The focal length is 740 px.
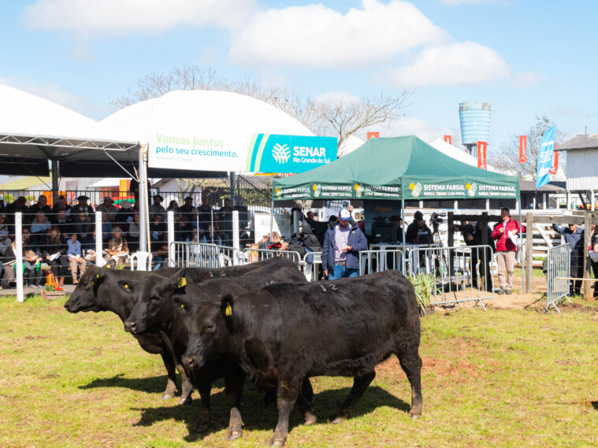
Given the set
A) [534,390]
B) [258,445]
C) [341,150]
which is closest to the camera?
[258,445]

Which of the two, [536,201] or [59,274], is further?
[536,201]

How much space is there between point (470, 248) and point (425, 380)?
5.11 meters

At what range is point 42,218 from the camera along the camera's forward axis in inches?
645

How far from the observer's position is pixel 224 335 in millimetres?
6387

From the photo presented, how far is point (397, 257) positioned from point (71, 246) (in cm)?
709

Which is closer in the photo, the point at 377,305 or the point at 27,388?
the point at 377,305

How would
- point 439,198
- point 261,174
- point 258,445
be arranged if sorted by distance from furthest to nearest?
point 261,174 > point 439,198 > point 258,445

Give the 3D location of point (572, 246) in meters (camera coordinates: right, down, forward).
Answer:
(5.84, 0.47, 15.24)

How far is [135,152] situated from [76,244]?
2.87 meters

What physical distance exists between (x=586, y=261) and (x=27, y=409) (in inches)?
442

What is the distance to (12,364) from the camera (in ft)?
31.3

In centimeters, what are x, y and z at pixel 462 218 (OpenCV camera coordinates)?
(438, -15, 1938)

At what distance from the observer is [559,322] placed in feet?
39.3

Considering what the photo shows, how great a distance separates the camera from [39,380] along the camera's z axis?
8748mm

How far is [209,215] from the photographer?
18404 millimetres

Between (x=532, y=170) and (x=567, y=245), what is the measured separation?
6064cm

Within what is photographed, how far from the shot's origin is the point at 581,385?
807cm

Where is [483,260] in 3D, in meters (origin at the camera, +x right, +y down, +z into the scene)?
(3.85, 0.76, 15.09)

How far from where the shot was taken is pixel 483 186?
47.9ft

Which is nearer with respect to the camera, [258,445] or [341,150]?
[258,445]

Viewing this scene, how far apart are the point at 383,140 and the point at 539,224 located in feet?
51.7

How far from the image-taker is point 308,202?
1595 inches
